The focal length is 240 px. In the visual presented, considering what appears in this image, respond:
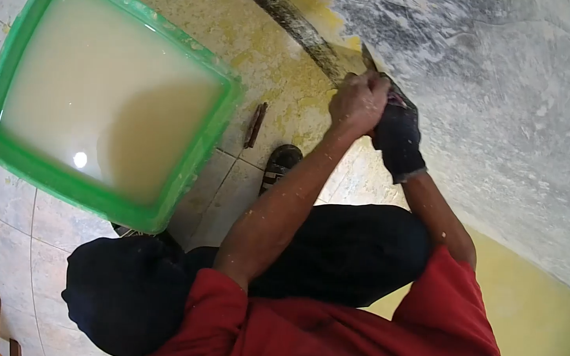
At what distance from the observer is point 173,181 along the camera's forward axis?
1.253ft

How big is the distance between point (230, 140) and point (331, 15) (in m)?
0.329

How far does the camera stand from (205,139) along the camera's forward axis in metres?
0.367

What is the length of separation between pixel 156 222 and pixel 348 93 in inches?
14.48

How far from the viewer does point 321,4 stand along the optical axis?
1.013ft

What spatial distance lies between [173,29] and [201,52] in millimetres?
53

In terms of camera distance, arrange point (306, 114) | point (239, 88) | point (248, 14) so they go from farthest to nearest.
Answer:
point (306, 114)
point (248, 14)
point (239, 88)

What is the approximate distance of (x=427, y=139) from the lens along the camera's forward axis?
1.786 ft

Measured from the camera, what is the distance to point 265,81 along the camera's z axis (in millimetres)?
491

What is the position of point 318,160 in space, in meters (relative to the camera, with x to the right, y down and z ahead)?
(0.042, -0.022, 0.298)

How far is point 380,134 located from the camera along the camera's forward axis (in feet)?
1.062

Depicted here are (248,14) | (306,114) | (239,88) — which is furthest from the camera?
(306,114)

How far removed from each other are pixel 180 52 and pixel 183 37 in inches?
1.94

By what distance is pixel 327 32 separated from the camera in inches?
15.13

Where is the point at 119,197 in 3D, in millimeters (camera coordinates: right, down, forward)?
(-280, 40, 337)

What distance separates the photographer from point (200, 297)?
0.654ft

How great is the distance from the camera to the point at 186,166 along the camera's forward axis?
37.2 centimetres

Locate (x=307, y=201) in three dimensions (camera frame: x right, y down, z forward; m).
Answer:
(0.029, 0.030, 0.308)

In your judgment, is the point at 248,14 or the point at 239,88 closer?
the point at 239,88

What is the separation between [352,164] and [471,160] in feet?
1.368

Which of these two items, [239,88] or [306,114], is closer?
[239,88]

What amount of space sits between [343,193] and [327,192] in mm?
91
